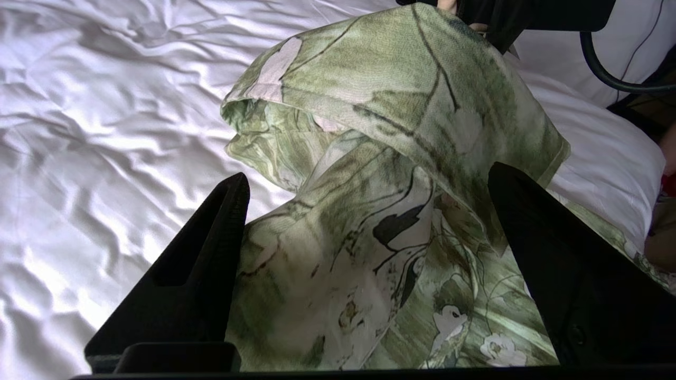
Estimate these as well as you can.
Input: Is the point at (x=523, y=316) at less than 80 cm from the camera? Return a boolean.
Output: True
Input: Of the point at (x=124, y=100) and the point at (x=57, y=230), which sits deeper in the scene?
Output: The point at (x=124, y=100) sits farther back.
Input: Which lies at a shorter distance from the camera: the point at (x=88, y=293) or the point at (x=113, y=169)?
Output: Looks like the point at (x=88, y=293).
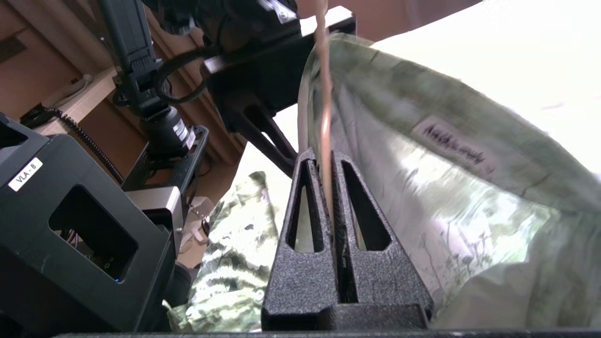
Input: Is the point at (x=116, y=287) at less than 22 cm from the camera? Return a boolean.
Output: False
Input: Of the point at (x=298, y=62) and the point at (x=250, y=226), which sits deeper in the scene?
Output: The point at (x=250, y=226) sits farther back.
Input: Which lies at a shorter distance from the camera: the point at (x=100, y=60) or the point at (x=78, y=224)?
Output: Looks like the point at (x=78, y=224).
